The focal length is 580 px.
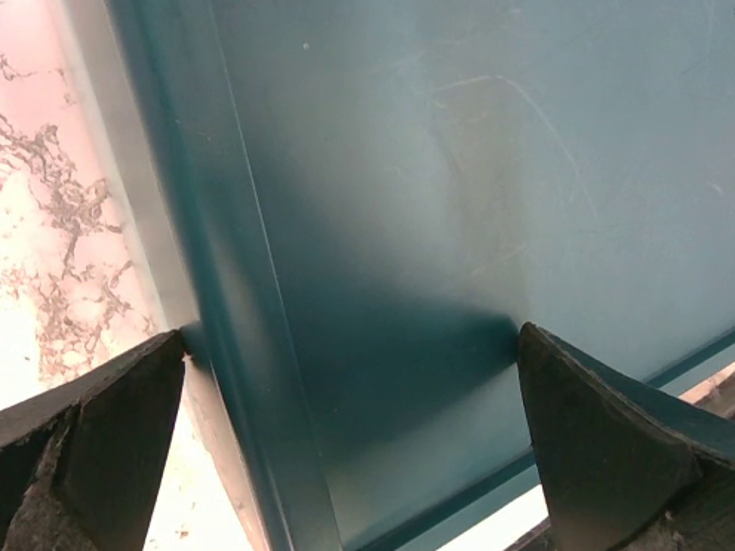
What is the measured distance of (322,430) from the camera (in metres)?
0.123

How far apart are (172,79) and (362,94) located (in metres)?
0.037

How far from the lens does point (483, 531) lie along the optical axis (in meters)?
0.411

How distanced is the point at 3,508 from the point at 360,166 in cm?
8.0

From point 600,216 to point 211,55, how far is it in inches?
4.26

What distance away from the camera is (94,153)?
23.3cm

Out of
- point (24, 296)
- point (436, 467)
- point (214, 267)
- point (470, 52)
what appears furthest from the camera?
point (24, 296)

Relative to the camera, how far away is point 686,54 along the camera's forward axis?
15.6 centimetres

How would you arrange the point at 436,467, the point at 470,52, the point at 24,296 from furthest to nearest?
1. the point at 24,296
2. the point at 436,467
3. the point at 470,52

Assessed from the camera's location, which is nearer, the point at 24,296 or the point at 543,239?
the point at 543,239

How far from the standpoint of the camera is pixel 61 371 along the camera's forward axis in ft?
0.814

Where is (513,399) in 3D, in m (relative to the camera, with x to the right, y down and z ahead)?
(0.038, 0.032, 0.152)

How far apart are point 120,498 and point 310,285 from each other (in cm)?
5.3

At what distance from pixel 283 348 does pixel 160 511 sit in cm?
22.2

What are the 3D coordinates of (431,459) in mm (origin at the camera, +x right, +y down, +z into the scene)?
(16, 45, 143)

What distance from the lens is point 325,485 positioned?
12.3 centimetres

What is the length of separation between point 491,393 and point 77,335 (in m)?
0.186

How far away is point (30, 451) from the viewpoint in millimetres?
77

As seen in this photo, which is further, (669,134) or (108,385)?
(669,134)

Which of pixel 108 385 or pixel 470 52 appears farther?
pixel 470 52

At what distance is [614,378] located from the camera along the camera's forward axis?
0.105 metres

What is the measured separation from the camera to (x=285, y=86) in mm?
104

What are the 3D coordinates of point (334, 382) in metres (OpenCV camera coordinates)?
(-0.007, 0.022, 0.122)
